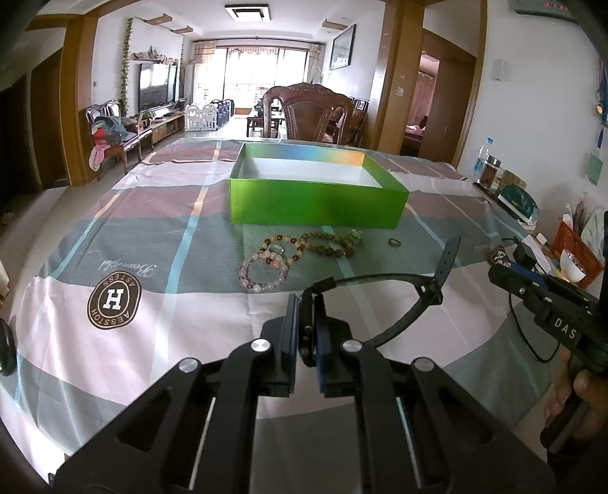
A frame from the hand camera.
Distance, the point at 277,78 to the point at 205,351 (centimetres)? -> It comes to 615.1cm.
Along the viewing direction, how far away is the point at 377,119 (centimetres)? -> The depth is 210.5cm.
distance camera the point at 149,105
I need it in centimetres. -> It's about 313.1cm away.
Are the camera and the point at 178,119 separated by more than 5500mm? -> No.
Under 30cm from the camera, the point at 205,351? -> Yes.
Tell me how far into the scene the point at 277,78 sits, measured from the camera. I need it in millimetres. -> The point at 277,78 sits about 4717mm away.
